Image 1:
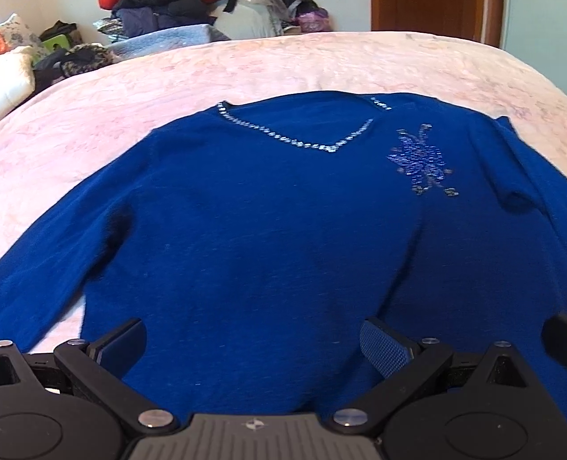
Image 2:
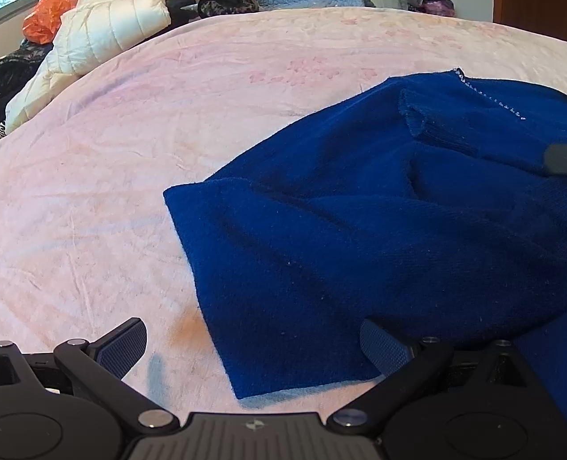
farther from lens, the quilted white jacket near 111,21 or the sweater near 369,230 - The quilted white jacket
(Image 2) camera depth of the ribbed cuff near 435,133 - 0.221 meters
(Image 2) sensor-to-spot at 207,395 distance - 0.134 meters
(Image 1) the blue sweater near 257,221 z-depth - 0.251 meters
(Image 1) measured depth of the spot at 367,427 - 0.057 meters
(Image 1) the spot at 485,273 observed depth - 0.202 meters
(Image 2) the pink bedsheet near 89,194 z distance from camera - 0.244 meters
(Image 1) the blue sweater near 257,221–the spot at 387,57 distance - 0.472 meters
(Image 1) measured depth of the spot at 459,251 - 0.217 meters
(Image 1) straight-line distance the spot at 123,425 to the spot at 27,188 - 0.406 meters
